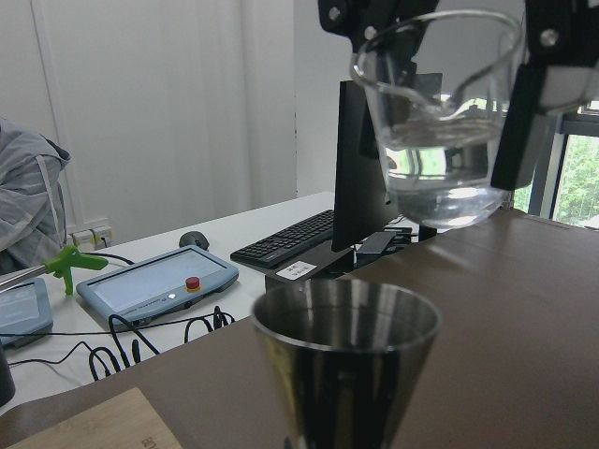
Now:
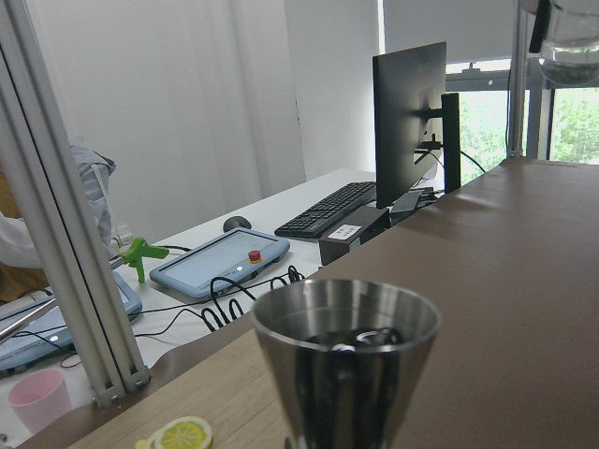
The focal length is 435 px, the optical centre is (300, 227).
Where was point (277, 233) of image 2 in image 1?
[232, 257]
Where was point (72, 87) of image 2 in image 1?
[66, 70]
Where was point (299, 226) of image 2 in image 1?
[257, 254]
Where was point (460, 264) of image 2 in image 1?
hidden
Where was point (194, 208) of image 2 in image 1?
[180, 208]
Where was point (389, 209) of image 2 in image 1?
[355, 248]
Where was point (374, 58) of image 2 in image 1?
[342, 83]
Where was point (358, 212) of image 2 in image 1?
[318, 249]
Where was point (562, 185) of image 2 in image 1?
[548, 251]
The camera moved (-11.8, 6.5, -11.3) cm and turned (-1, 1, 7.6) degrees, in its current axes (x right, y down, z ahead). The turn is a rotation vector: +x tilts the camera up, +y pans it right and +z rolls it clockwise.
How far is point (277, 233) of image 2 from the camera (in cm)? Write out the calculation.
Match in image 1: (232, 257)
Lens distortion: small
With the camera's turn undone = (232, 257) rotated by (1, -1, -7.6) degrees = (228, 259)
Parallax in x = 228 − 277 = -49 px
Pixels from centre = 228 − 300 = -72 px
Depth = (focal length × move right − pixels from centre × move ahead) ÷ parallax = (435 × (-11.8) − (-72) × (-11.3)) ÷ (-49) = (-5133 − 813.6) ÷ (-49) = -5946.6 ÷ (-49) = 121.4 cm
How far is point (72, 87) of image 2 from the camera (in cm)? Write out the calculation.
Match in image 1: (66, 70)
Lens distortion: small
With the camera's turn undone = (66, 70) rotated by (1, -1, -7.6) degrees = (35, 93)
Parallax in x = 35 − 72 = -37 px
Pixels from centre = 35 − 300 = -265 px
Depth = (focal length × move right − pixels from centre × move ahead) ÷ parallax = (435 × (-11.8) − (-265) × (-11.3)) ÷ (-37) = (-5133 − 2994.5) ÷ (-37) = -8127.5 ÷ (-37) = 219.7 cm
